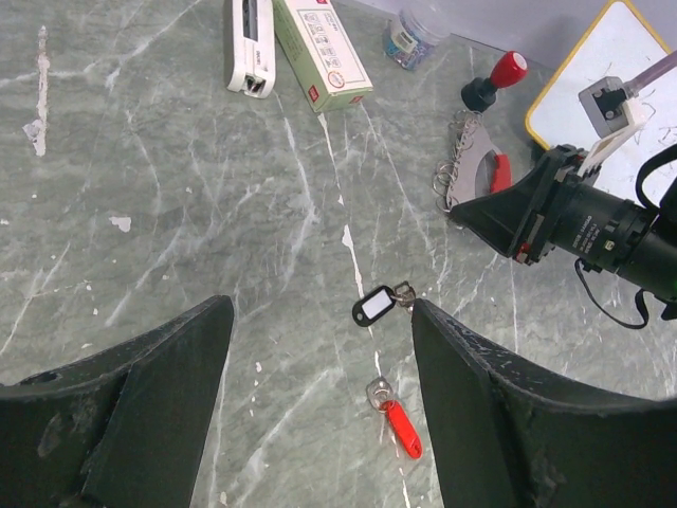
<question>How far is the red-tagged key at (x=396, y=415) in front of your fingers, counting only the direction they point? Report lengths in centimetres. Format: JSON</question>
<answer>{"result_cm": 3.3}</answer>
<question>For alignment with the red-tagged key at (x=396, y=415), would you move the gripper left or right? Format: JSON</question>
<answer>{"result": "right"}</answer>
